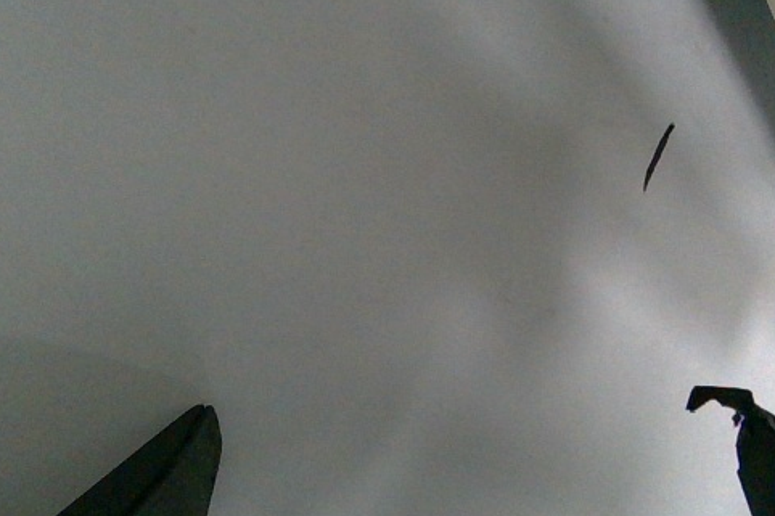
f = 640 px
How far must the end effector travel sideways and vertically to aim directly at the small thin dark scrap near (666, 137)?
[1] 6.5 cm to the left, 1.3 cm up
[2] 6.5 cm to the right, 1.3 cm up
[2]
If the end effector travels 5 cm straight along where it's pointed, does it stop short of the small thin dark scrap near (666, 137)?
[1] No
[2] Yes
[2]
